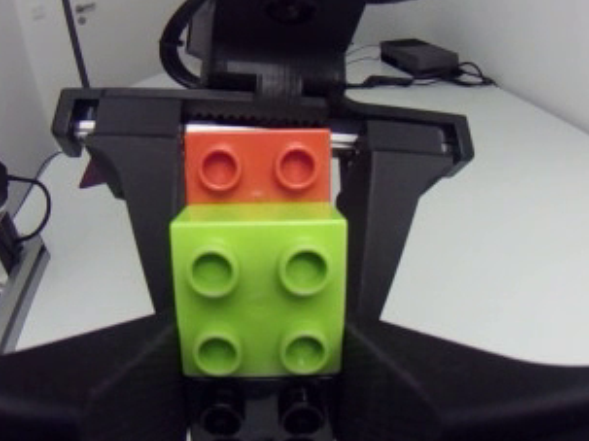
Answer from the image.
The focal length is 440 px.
Find out if the surface at 168,117 is farther than 0.09 meters from the camera
Reply YES or NO.
Answer: YES
From this vantage point, how far off is the surface at 415,282?
Answer: The camera's distance to the surface at 415,282 comes out to 0.414 meters.
Between the surface at 356,422 and the surface at 527,282, what's the distance?
Answer: A string stretched from the surface at 356,422 to the surface at 527,282 would measure 0.380 meters.
Depth of the surface at 253,228 from the viewer?
Answer: The camera is separated from the surface at 253,228 by 0.081 meters.
Checking: how far is the surface at 356,422 from my camera right now?
Answer: The surface at 356,422 sits 0.075 meters from the camera.
Where along the depth axis is the surface at 72,286, counting from the camera?
Answer: The surface at 72,286 has a depth from the camera of 0.462 meters.
Now determine: the surface at 527,282 or the surface at 6,119, which is farther from the camera?
Answer: Of the surface at 527,282 and the surface at 6,119, the camera is farther from the surface at 6,119.
